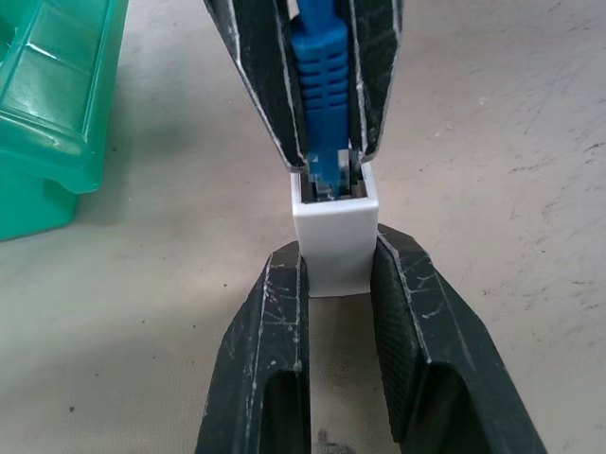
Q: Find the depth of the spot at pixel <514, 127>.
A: Approximately 11.5 centimetres.
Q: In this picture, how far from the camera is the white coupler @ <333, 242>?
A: Approximately 7.9 centimetres.
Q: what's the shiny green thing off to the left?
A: it's a green plastic bin or tray.
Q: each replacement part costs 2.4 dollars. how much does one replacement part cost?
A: 2.4 dollars
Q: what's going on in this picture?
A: black gripper fingers are holding a blue cable plug at the opening of a white connector piece, with a green plastic container off to the side.
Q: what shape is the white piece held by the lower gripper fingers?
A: boxy, like a small rectangular block
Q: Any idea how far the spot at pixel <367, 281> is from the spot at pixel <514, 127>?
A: Approximately 7.0 centimetres.
